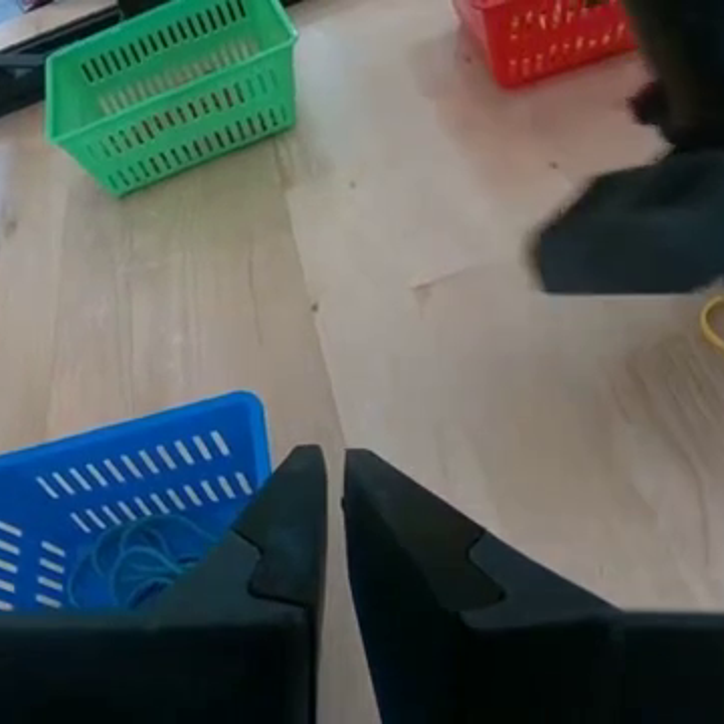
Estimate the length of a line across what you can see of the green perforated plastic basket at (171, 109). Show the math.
Actual size ~ 15.0 cm
Opposite edges: (51, 136), (294, 39)
Size in pixels = sqrt((294 - 51)**2 + (136 - 39)**2) = 262 px
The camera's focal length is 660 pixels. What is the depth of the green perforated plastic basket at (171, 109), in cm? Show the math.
Depth = focal length * actual size / size in pixels = 660 * 15.0 / 262 = 37.8 cm
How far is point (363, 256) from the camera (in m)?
0.322
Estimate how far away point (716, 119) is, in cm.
18.5
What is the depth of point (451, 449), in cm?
25.0
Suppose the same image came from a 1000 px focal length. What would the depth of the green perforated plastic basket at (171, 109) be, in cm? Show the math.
Depth = focal length * actual size / size in pixels = 1000 * 15.0 / 262 = 57.3 cm
